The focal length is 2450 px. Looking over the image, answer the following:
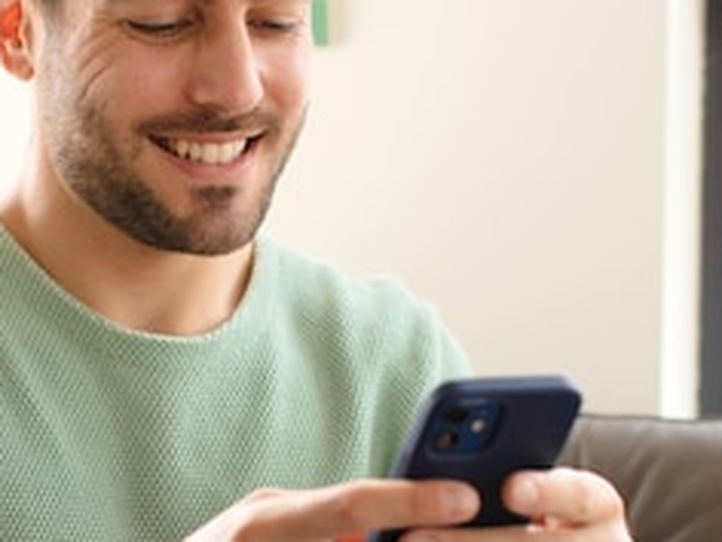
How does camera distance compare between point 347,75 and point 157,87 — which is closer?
point 157,87

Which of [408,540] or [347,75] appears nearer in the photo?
[408,540]

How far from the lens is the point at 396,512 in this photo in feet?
3.96

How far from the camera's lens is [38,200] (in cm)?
182

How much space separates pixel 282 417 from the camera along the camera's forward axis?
1.82 meters

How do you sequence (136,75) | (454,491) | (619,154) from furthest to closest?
(619,154) > (136,75) > (454,491)

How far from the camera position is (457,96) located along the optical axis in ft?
8.41

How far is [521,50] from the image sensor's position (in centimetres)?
255

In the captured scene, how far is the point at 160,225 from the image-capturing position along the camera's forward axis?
1.76 m

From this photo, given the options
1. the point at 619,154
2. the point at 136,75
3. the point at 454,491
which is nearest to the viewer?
the point at 454,491

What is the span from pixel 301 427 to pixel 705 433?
1.89 ft

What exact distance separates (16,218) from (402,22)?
836 mm

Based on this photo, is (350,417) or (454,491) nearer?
(454,491)

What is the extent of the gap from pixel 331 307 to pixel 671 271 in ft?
2.46

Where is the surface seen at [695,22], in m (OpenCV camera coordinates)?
(0.36, -0.27, 2.69)

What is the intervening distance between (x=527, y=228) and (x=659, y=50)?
0.22 meters

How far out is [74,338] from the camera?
5.76 feet

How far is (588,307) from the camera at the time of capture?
2.55 meters

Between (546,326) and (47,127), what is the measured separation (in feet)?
2.87

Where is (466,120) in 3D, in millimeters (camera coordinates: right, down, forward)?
(109, -156, 2565)

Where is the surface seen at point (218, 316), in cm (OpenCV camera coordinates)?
(-11, 3, 186)

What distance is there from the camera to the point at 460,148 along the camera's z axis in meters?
2.57

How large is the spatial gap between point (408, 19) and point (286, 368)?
0.80 meters
